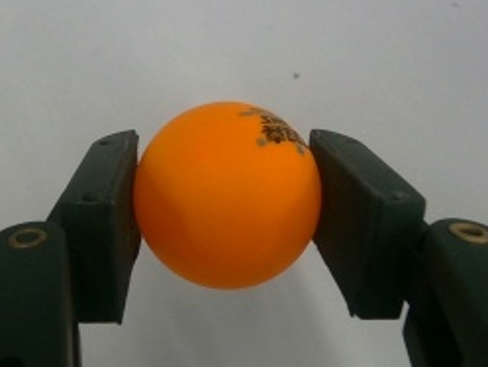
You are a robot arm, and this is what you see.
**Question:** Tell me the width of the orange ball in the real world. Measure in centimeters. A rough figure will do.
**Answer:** Around 4 cm across.

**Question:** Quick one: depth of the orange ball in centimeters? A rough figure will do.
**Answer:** The orange ball sits about 8 cm away.

